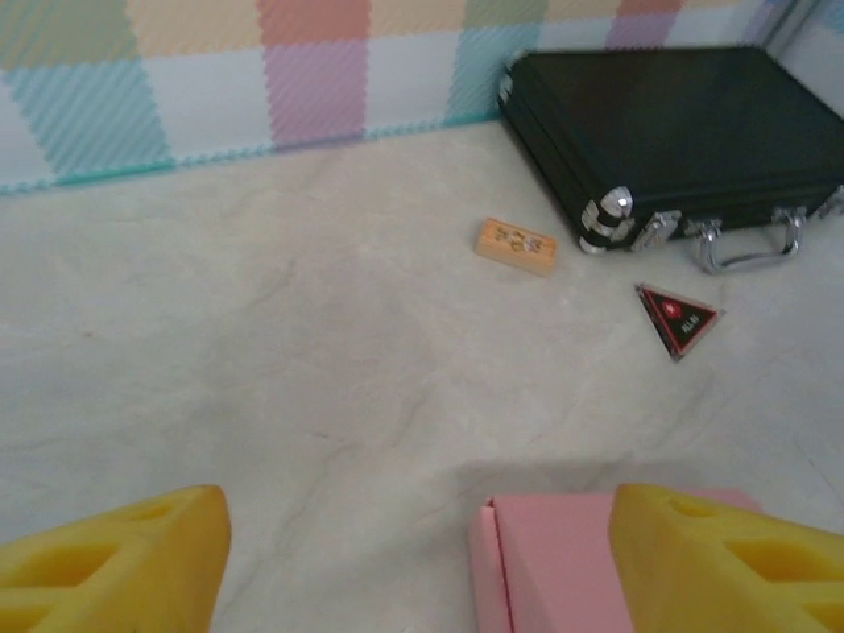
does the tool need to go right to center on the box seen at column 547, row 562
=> Yes
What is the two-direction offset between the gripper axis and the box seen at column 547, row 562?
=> 6.0 cm to the right; 12.8 cm down
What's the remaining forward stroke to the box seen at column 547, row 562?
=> Approximately 9.2 cm
